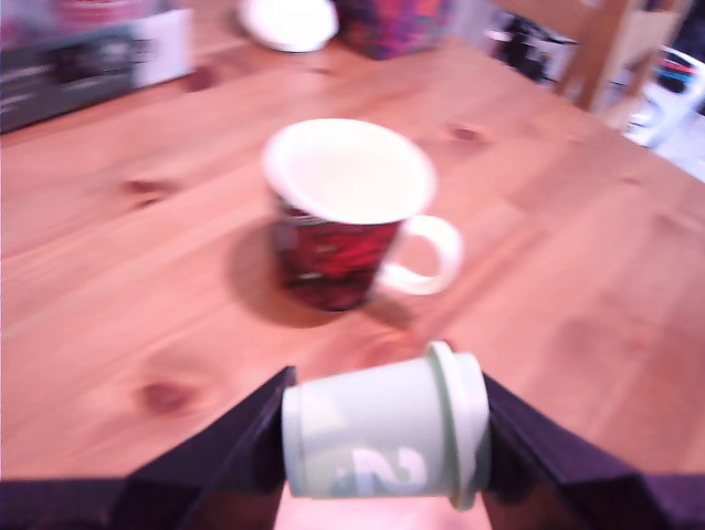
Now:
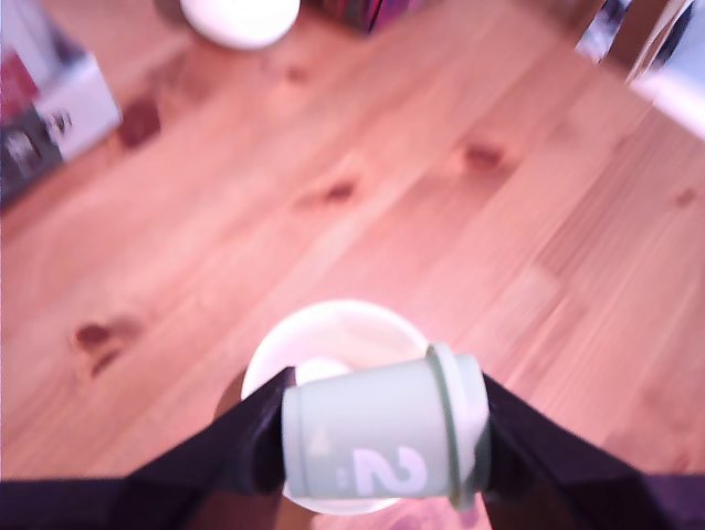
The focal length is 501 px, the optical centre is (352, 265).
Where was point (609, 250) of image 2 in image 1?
[568, 201]
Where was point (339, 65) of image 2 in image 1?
[355, 72]
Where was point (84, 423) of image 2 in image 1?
[123, 234]
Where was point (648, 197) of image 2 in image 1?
[600, 176]
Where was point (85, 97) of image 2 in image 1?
[169, 37]
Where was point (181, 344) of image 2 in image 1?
[211, 201]
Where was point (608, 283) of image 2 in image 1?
[567, 220]
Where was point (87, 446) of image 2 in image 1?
[123, 249]
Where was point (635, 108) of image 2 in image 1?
[588, 126]
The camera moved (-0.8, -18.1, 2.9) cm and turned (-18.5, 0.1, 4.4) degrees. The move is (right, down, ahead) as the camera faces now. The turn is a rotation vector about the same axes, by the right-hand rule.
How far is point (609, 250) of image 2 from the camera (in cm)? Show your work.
Same point in image 1: (568, 201)
Lens distortion: small
Without the rotation = (568, 201) rotated by (18.5, -0.1, -4.4) degrees = (577, 4)
Shift in y = 4 - 250 = -246 px
Pixels from centre = 4 - 265 = -261 px
Depth = (focal length × move down - pixels from centre × move ahead) / shift = (501 × (-18.1) - (-261) × 2.9) / (-246) = (-9068.1 - (-756.9)) / (-246) = -8311.2 / (-246) = 33.8 cm
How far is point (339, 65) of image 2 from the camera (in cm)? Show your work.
Same point in image 1: (355, 72)
Lens distortion: small
Without the rotation = (355, 72) rotated by (18.5, -0.1, -4.4) degrees = (330, -148)
Shift in y = -148 - 65 = -213 px
Pixels from centre = -148 - 265 = -413 px
Depth = (focal length × move down - pixels from centre × move ahead) / shift = (501 × (-18.1) - (-413) × 2.9) / (-213) = (-9068.1 - (-1197.7)) / (-213) = -7870.4 / (-213) = 37.0 cm
